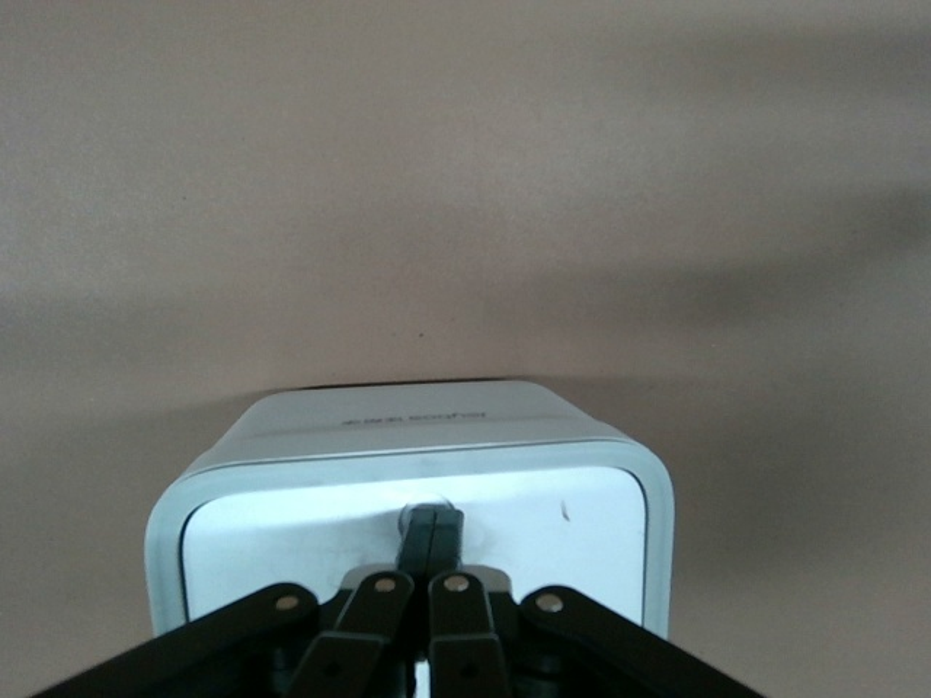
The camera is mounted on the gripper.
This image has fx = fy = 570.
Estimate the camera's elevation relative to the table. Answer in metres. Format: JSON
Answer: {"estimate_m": 0.260}
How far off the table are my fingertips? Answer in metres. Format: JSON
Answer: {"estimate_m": 0.109}
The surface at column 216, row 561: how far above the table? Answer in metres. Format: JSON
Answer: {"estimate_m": 0.119}
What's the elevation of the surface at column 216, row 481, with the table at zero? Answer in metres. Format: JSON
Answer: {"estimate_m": 0.120}
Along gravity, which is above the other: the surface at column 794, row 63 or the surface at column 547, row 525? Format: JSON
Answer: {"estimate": "surface at column 547, row 525"}
